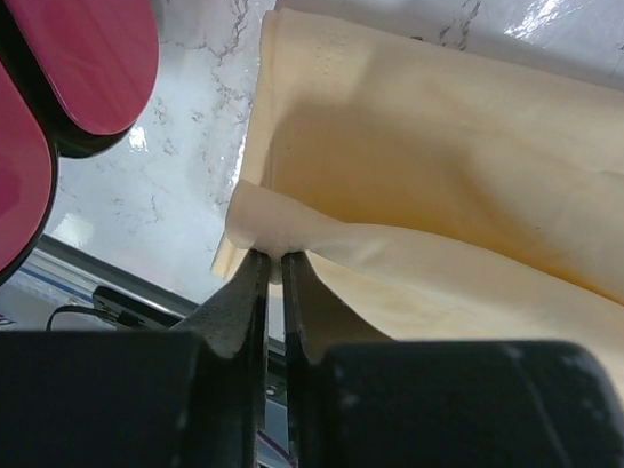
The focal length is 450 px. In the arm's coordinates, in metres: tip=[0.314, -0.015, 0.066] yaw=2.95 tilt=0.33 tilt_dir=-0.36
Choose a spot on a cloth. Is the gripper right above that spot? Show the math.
Cloth: at (456, 190)
Where the gripper would land: (314, 162)
Offset right in the image ≈ 0.054 m
Offset up in the image ≈ 0.000 m
Image right, in the arm's axes = (cos(yaw), sin(yaw)) = (cos(2.95), sin(2.95)) = (-0.982, 0.190)
Image up, in the arm's axes = (-sin(yaw), cos(yaw)) = (-0.190, -0.982)
Move = offset right × image right + offset up × image up = 0.054 × (-0.982, 0.190) + 0.000 × (-0.190, -0.982) = (-0.053, 0.010) m
Goal = tip + move = (0.314, -0.015) + (-0.053, 0.010) = (0.261, -0.005) m
Length of the move = √((-0.053)² + 0.010²) = 0.054 m
Lined up (within 0.02 m)? 0.054 ≥ 0.02, so no
